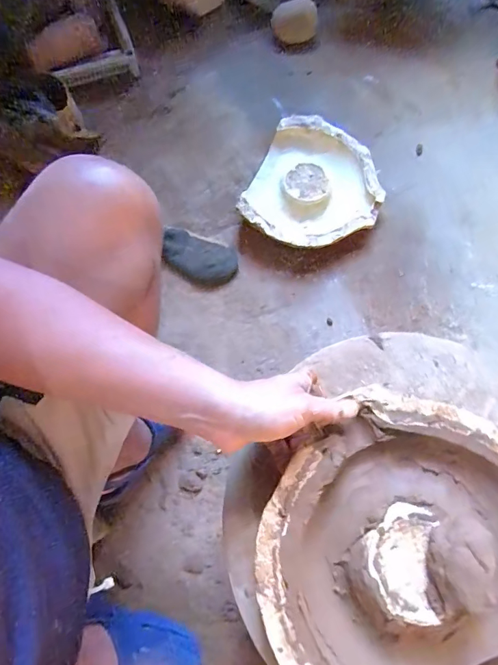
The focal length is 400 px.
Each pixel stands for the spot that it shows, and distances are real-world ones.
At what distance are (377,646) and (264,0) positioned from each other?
1302 mm

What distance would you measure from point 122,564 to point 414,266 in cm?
76.5

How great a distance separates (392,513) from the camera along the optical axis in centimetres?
37.5

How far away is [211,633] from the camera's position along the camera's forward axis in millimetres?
665

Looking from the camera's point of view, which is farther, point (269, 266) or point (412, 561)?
point (269, 266)

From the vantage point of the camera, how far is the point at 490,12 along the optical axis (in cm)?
96.7

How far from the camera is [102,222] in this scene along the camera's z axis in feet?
1.218

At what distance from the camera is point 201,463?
723mm

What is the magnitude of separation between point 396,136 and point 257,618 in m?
0.919

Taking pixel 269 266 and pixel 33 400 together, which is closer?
pixel 33 400

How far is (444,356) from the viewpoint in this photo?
18.83 inches

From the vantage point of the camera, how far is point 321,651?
1.153 feet

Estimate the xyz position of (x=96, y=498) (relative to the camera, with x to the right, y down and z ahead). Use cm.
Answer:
(-18.5, 20.0, 49.8)

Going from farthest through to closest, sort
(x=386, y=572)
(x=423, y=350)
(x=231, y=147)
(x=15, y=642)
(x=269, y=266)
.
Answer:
(x=231, y=147) > (x=269, y=266) > (x=423, y=350) > (x=386, y=572) > (x=15, y=642)

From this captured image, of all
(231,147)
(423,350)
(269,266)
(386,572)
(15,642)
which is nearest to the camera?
(15,642)

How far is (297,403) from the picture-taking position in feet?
1.150

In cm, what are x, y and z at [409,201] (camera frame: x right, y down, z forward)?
(34.3, -28.0, 84.3)

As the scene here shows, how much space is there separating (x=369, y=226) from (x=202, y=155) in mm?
420

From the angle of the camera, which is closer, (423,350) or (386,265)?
(423,350)

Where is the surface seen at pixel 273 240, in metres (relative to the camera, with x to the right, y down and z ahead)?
(0.049, -0.181, 0.778)

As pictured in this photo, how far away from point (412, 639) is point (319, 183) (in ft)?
2.372

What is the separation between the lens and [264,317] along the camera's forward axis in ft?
2.583

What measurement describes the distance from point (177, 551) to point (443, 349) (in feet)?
1.792
